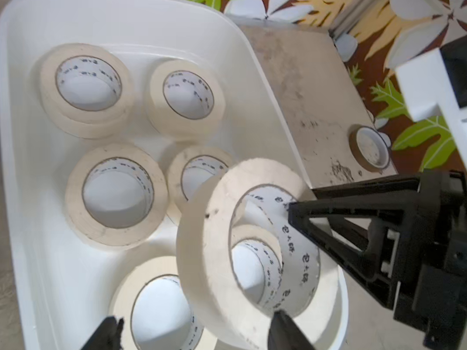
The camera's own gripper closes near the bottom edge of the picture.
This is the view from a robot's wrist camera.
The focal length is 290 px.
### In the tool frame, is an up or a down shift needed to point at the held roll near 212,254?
Down.

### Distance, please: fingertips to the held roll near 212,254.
7.1 centimeters.

